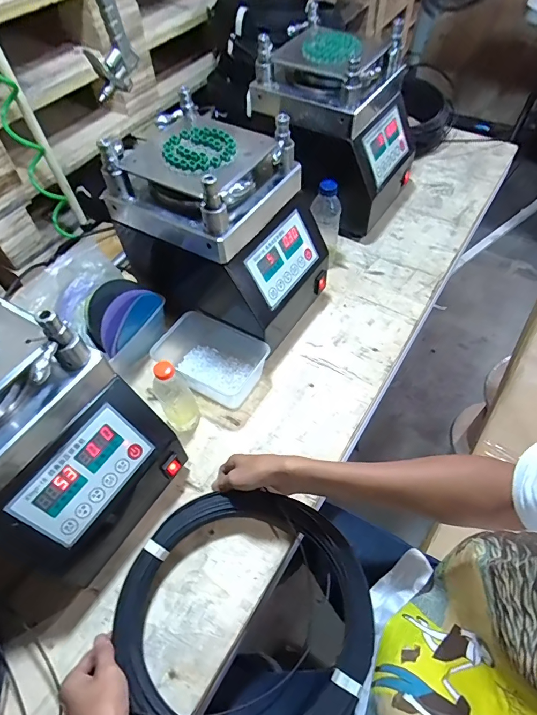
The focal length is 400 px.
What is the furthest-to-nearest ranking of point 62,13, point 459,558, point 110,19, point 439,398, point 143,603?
point 439,398 > point 62,13 > point 110,19 > point 143,603 > point 459,558

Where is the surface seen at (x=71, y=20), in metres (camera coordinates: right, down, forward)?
(-0.431, -0.718, 1.050)

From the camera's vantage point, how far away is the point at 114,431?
48.0cm

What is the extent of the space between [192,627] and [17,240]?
93.6 centimetres

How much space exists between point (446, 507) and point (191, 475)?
0.373m

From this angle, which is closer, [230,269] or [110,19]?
[230,269]

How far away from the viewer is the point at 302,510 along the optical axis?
20.25 inches

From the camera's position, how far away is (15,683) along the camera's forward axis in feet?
1.368

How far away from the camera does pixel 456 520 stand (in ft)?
1.333

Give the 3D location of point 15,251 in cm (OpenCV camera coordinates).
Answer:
(-58.1, -22.3, 99.7)

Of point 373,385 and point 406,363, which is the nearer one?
point 373,385

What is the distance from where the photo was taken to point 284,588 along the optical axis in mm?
1142

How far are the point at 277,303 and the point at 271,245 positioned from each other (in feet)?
0.293

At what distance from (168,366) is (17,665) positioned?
41.8cm

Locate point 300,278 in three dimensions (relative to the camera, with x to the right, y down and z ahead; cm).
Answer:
(5.7, -12.3, 72.1)

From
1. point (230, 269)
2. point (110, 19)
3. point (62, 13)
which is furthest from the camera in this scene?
point (62, 13)

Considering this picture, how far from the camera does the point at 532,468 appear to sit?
342mm

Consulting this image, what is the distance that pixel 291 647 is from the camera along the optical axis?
3.381 ft

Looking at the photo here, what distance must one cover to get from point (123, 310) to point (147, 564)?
400 millimetres

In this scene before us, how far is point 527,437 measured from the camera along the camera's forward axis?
2.531 feet

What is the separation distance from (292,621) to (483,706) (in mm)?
1044

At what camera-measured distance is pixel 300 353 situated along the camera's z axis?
756 mm

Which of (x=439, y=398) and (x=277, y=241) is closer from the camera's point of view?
(x=277, y=241)
